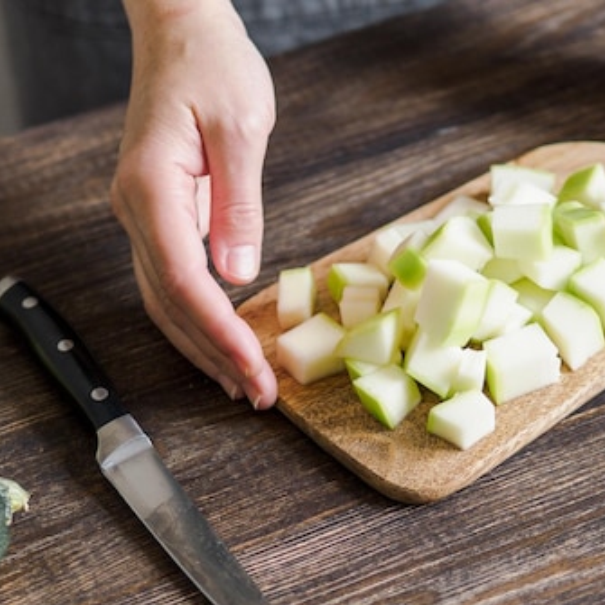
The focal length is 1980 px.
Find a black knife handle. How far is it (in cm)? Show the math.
Location: (58, 349)
Edge pixels: (0, 280), (114, 418)
Span in pixels = sqrt((114 - 0)**2 + (418 - 280)**2) = 179 px
Physical span ~ 7.7 cm
Distance from the camera = focal length * physical span / span in pixels = 1980 * 7.7 / 179 = 85.2 cm
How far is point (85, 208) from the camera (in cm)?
95.0
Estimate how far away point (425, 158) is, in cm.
98.3
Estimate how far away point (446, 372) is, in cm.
82.6
